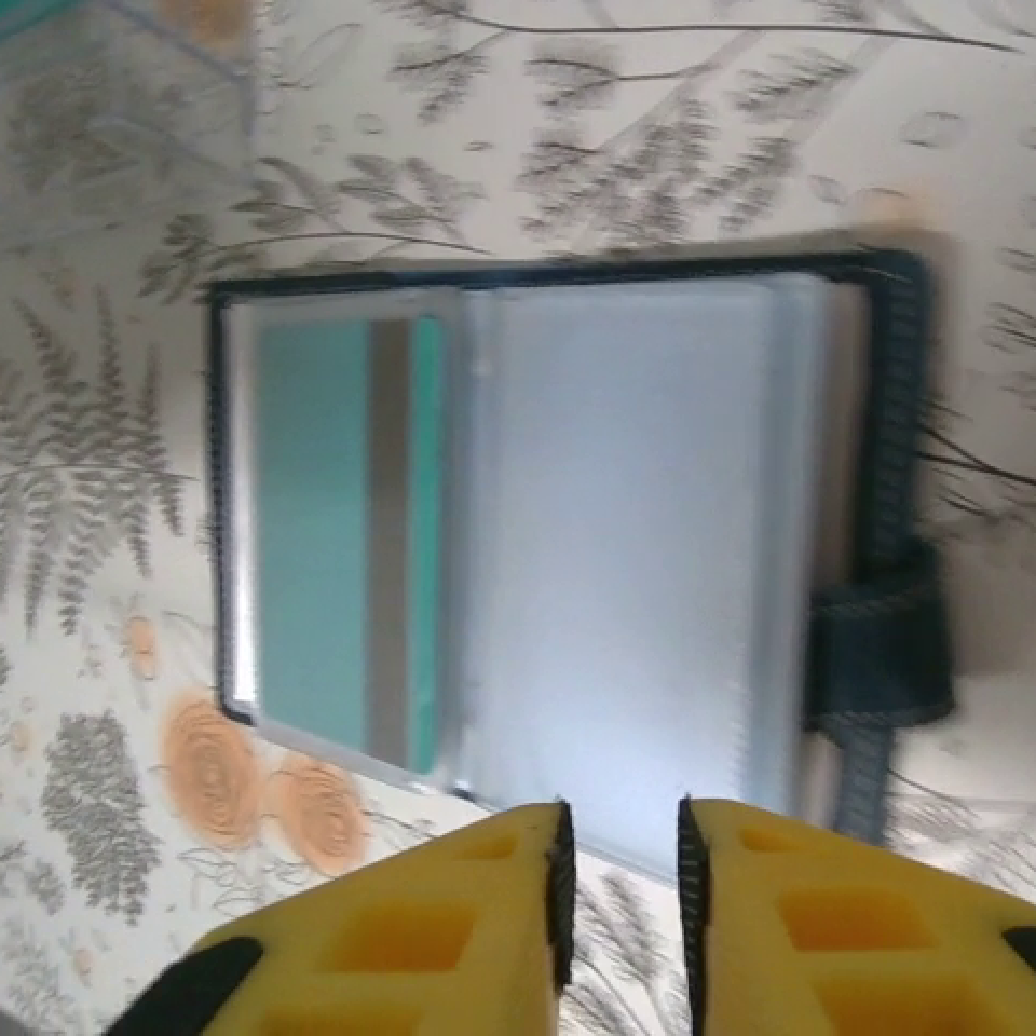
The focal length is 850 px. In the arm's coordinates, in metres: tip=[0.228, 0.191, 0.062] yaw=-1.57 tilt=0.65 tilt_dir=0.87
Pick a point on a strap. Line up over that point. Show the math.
Strap: pixel (883, 648)
Spot straight below the gripper: (765, 733)
Gap right in the image ≈ 0.019 m
Gap up in the image ≈ 0.015 m
Image right, in the arm's axes = (cos(yaw), sin(yaw)) = (cos(-1.57), sin(-1.57)) = (0.001, -1.000)
Image up, in the arm's axes = (-sin(yaw), cos(yaw)) = (1.000, 0.001)
Move = gap right × image right + gap up × image up = 0.019 × (0.001, -1.000) + 0.015 × (1.000, 0.001) = (0.015, -0.019) m
New position = tip + move = (0.228, 0.191) + (0.015, -0.019) = (0.243, 0.172) m
Distance to move = √(0.015² + (-0.019)²) = 0.024 m
Lined up to begin with (within 0.02 m)? 0.024 ≥ 0.02, so no
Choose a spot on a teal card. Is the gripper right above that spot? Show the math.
Teal card: pixel (331, 540)
Spot straight below the gripper: (765, 733)
Gap right in the image ≈ -0.092 m
Gap up in the image ≈ 0.029 m
Image right, in the arm's axes = (cos(yaw), sin(yaw)) = (cos(-1.57), sin(-1.57)) = (0.001, -1.000)
Image up, in the arm's axes = (-sin(yaw), cos(yaw)) = (1.000, 0.001)
Move = gap right × image right + gap up × image up = -0.092 × (0.001, -1.000) + 0.029 × (1.000, 0.001) = (0.029, 0.092) m
New position = tip + move = (0.228, 0.191) + (0.029, 0.092) = (0.257, 0.283) m
Distance to move = √(0.029² + 0.092²) = 0.096 m
Lined up (within 0.02 m)? 0.096 ≥ 0.02, so no
